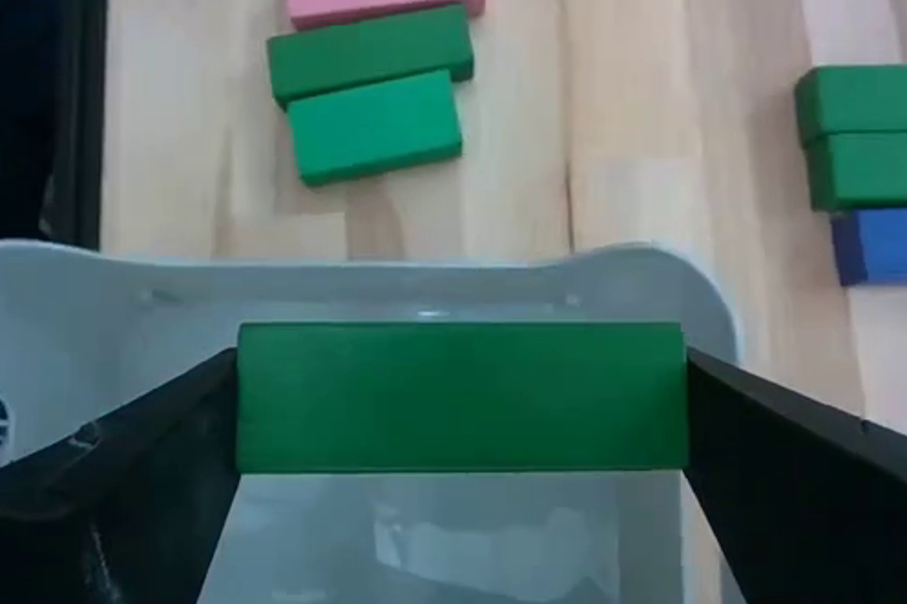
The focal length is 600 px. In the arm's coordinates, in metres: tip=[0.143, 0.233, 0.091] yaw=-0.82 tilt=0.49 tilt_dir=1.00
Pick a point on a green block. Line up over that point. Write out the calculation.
Green block: at (415, 396)
Where the gripper would land: (471, 378)
Offset right in the image ~ -0.008 m
Offset up in the image ~ -0.002 m
Image right, in the arm's axes = (cos(yaw), sin(yaw)) = (cos(-0.82), sin(-0.82)) = (0.682, -0.731)
Image up, in the arm's axes = (-sin(yaw), cos(yaw)) = (0.731, 0.682)
Move = offset right * image right + offset up * image up = -0.008 * (0.682, -0.731) + (-0.002) * (0.731, 0.682) = (-0.007, 0.004) m
New position = tip + move = (0.143, 0.233) + (-0.007, 0.004) = (0.136, 0.237) m
Length of the move = sqrt((-0.007)**2 + 0.004**2) = 0.008 m
Lined up to begin with (within 0.02 m)? 0.008 < 0.02, so yes
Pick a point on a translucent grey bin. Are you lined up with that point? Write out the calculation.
Translucent grey bin: at (59, 327)
Where the gripper would land: (471, 378)
Offset right in the image ~ -0.119 m
Offset up in the image ~ 0.011 m
Image right, in the arm's axes = (cos(yaw), sin(yaw)) = (cos(-0.82), sin(-0.82)) = (0.682, -0.731)
Image up, in the arm's axes = (-sin(yaw), cos(yaw)) = (0.731, 0.682)
Move = offset right * image right + offset up * image up = -0.119 * (0.682, -0.731) + 0.011 * (0.731, 0.682) = (-0.073, 0.094) m
New position = tip + move = (0.143, 0.233) + (-0.073, 0.094) = (0.070, 0.327) m
Length of the move = sqrt((-0.073)**2 + 0.094**2) = 0.119 m
Lined up (within 0.02 m)? 0.119 >= 0.02, so no
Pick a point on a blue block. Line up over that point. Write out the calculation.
Blue block: at (902, 245)
Where the gripper would land: (471, 378)
Offset right in the image ~ 0.137 m
Offset up in the image ~ 0.039 m
Image right, in the arm's axes = (cos(yaw), sin(yaw)) = (cos(-0.82), sin(-0.82)) = (0.682, -0.731)
Image up, in the arm's axes = (-sin(yaw), cos(yaw)) = (0.731, 0.682)
Move = offset right * image right + offset up * image up = 0.137 * (0.682, -0.731) + 0.039 * (0.731, 0.682) = (0.122, -0.074) m
New position = tip + move = (0.143, 0.233) + (0.122, -0.074) = (0.265, 0.159) m
Length of the move = sqrt(0.122**2 + (-0.074)**2) = 0.143 m
Lined up to begin with (within 0.02 m)? 0.143 >= 0.02, so no
